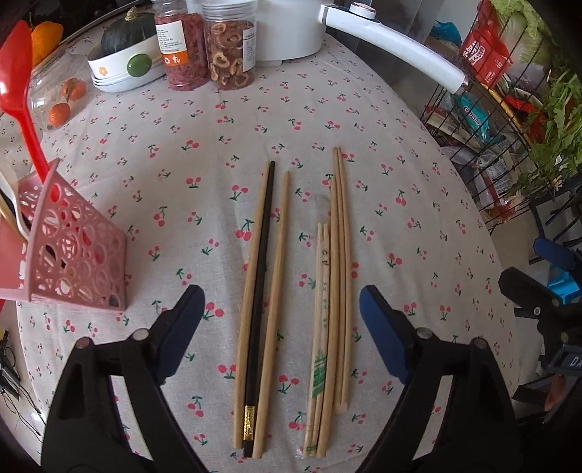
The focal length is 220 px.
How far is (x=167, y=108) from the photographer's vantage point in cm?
21.1

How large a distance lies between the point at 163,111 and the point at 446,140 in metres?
0.483

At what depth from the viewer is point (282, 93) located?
23.4cm

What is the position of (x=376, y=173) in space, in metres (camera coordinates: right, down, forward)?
(0.094, -0.055, 0.203)

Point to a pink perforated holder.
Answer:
[73, 255]

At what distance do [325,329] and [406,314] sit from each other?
72 millimetres

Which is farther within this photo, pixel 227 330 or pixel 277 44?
pixel 277 44

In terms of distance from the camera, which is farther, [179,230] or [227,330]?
[179,230]

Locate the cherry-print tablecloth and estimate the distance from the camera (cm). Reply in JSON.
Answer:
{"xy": [182, 146], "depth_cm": 19.2}

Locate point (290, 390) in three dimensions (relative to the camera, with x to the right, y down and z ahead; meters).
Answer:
(0.006, 0.113, 0.126)

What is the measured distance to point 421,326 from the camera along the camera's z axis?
14.8 centimetres

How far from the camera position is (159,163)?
0.600 feet

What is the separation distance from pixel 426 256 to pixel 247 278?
0.522ft

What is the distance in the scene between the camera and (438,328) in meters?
0.147

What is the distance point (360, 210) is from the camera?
0.607 ft

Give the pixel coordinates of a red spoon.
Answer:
(16, 91)

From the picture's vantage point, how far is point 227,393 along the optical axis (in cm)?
12.1

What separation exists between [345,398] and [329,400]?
0.013 meters

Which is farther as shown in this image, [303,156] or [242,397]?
[303,156]

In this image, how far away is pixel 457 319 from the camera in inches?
5.86

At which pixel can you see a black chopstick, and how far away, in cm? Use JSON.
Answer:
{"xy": [259, 309], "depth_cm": 14.6}

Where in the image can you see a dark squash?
[128, 36]
